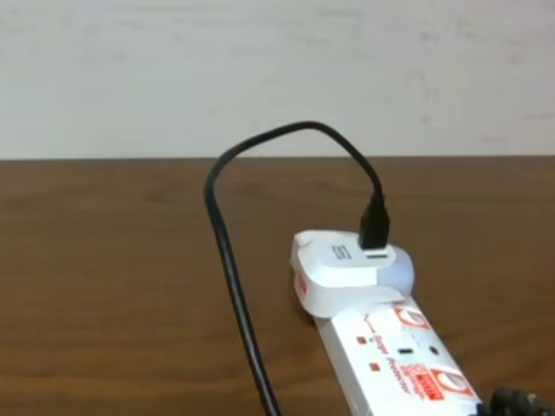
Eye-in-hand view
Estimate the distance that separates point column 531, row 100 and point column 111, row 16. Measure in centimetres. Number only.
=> 45.5
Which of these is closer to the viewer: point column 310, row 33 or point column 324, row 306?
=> point column 324, row 306
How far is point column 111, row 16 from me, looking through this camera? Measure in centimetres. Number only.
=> 53.3
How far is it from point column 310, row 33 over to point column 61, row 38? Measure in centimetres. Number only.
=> 24.6
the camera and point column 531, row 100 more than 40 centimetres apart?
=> Yes
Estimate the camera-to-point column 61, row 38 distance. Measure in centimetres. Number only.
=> 53.0
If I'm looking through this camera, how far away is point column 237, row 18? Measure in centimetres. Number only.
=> 56.2
